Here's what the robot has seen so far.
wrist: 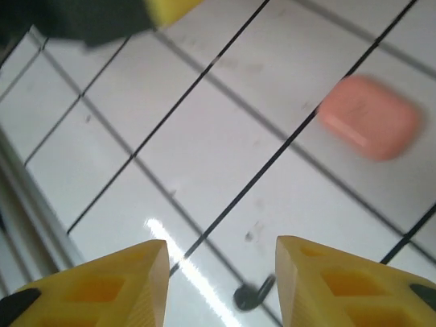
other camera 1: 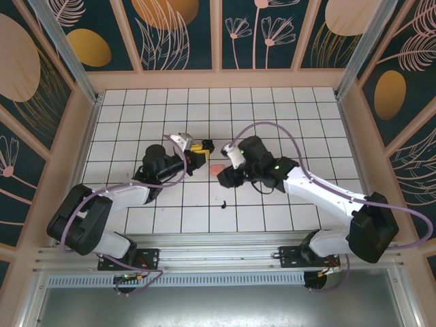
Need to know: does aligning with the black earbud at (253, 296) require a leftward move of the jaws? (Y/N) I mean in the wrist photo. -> N.
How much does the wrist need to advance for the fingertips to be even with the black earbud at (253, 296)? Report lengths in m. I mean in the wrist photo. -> Approximately 0.084 meters.
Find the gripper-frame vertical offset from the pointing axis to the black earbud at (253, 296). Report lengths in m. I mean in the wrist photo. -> Down: 0.131 meters.
